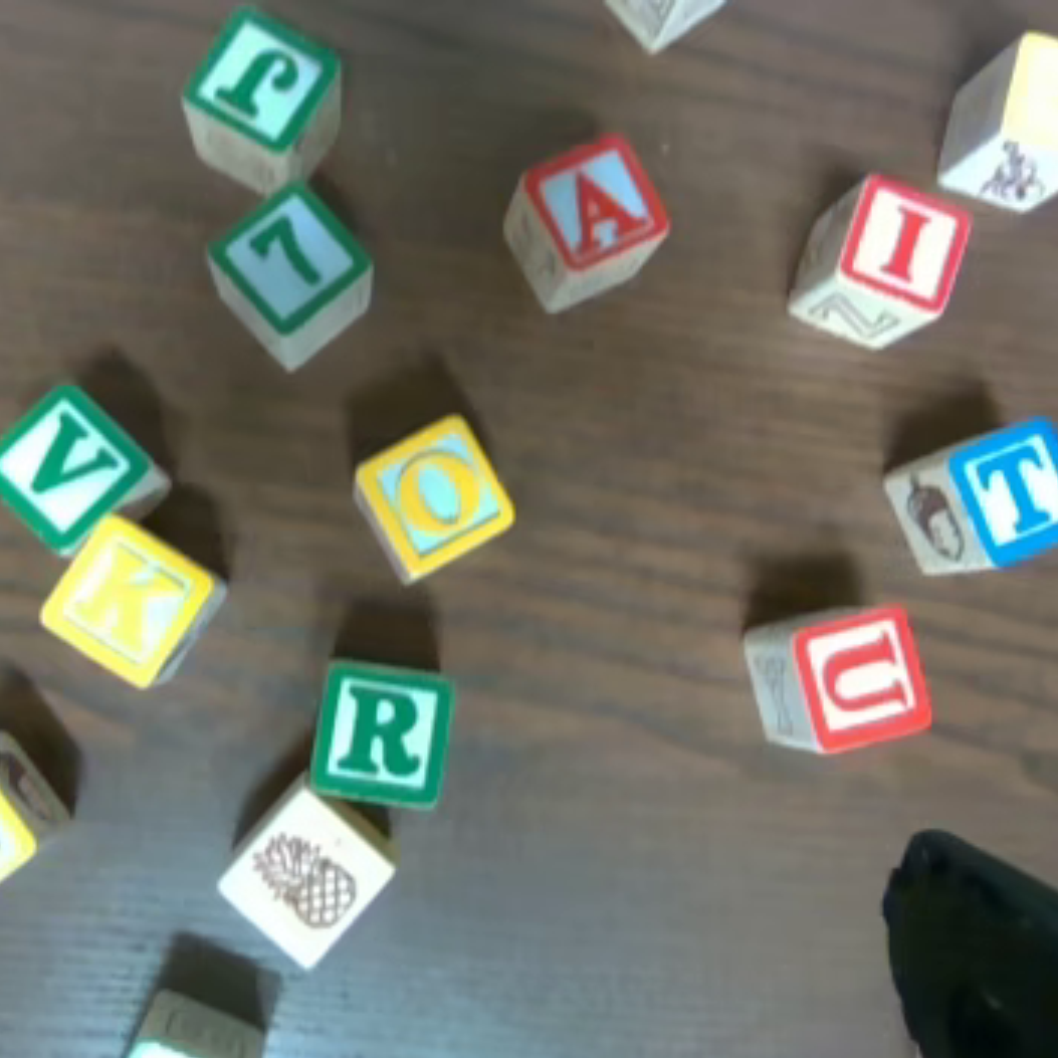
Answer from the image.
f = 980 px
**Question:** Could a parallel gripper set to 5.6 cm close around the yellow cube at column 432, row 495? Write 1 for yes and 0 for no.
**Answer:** 1

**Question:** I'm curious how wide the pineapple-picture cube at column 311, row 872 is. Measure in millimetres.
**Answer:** 31 mm.

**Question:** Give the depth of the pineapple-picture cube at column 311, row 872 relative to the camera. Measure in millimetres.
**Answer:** 222 mm.

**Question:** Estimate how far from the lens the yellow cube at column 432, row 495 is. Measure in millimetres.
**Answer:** 232 mm.

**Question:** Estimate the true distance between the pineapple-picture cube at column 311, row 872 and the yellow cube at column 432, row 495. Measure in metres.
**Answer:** 0.091 m.

